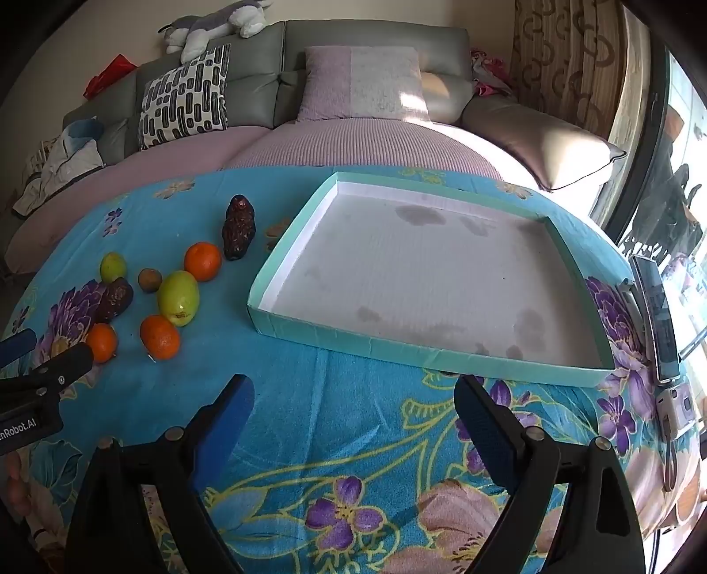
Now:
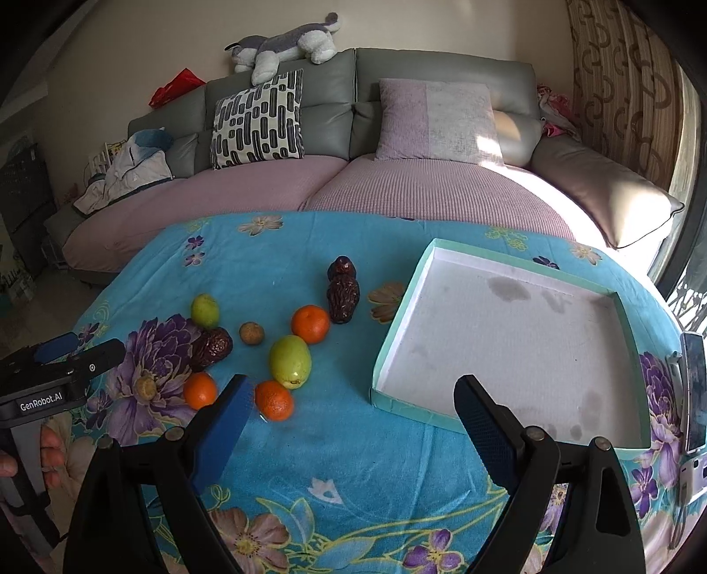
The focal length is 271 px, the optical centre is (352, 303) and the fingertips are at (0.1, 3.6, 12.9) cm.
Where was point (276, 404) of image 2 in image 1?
[158, 337]
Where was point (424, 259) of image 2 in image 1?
[324, 191]
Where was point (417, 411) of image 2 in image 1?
[303, 330]
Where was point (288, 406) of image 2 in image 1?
[171, 340]
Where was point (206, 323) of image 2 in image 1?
[112, 279]
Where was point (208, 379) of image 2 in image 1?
[109, 330]
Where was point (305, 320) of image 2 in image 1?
[194, 255]
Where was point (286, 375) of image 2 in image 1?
[170, 308]
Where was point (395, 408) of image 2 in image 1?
[278, 330]
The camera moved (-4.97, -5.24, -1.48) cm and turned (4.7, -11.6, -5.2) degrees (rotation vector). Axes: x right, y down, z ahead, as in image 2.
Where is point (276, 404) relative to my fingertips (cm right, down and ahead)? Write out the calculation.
In image 1: (158, 337)
Lens distortion: too large to triangulate
Depth ~ 19.8 cm
Right of the camera ~ -6.0 cm
Down from the camera ~ 8.0 cm
Offset = (right, down, depth) - fingertips = (-6.0, 8.0, 19.8) - (0.1, 3.6, 12.9) = (-6.1, 4.4, 6.9) cm
Between the fingers? no
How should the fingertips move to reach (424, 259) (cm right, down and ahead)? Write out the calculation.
In image 1: (324, 191)
Lens distortion: too large to triangulate
Depth ~ 31.4 cm
Right of the camera ~ 8.7 cm
Down from the camera ~ -5.3 cm
Offset = (right, down, depth) - fingertips = (8.7, -5.3, 31.4) - (0.1, 3.6, 12.9) = (8.6, -8.9, 18.5) cm
Between the fingers? no
